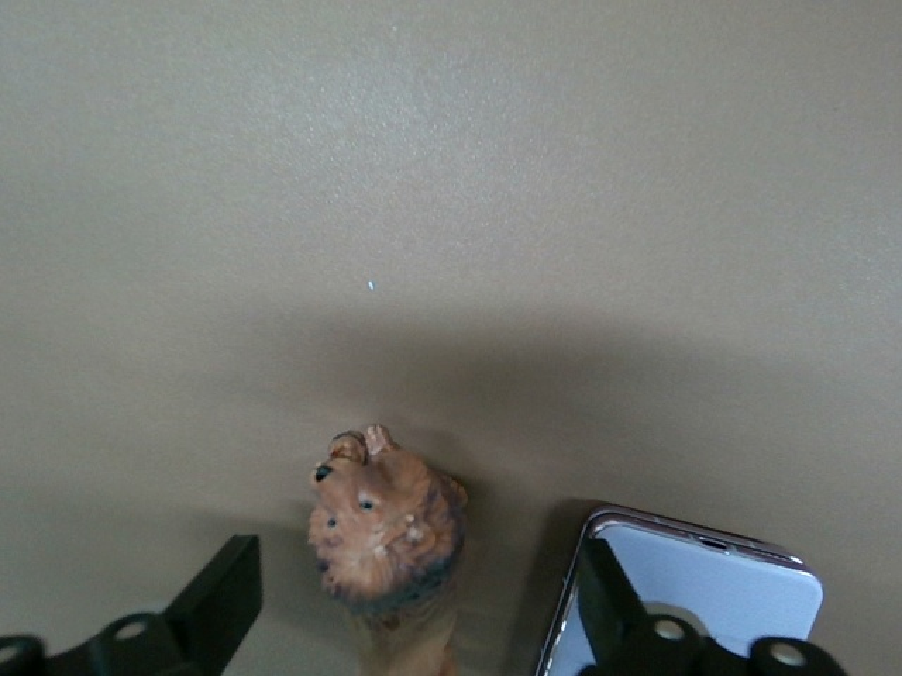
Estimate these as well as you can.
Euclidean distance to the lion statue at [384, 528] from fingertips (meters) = 0.07
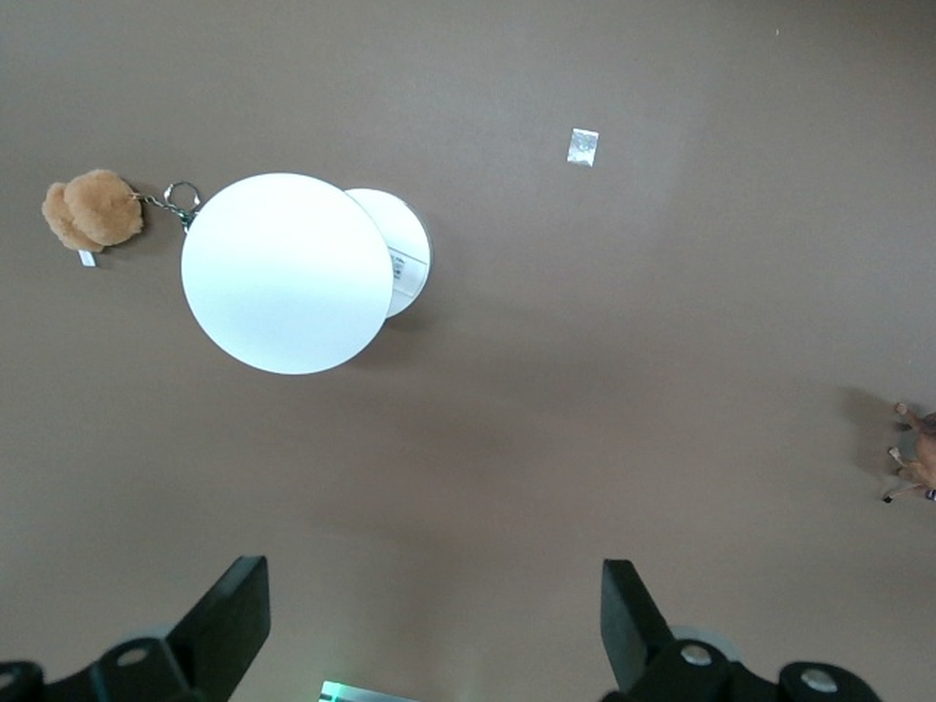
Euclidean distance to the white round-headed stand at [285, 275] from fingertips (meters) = 0.21
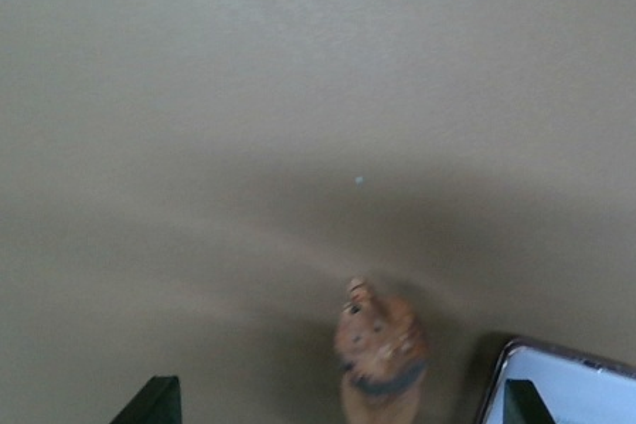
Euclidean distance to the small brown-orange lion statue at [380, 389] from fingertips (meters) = 0.02
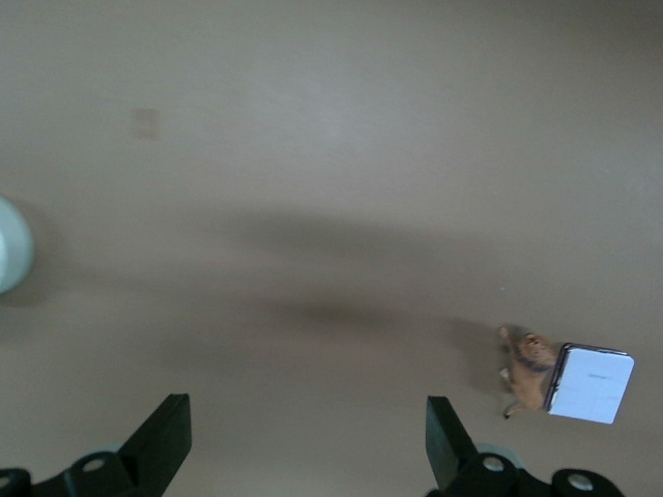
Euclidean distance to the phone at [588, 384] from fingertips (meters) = 0.41
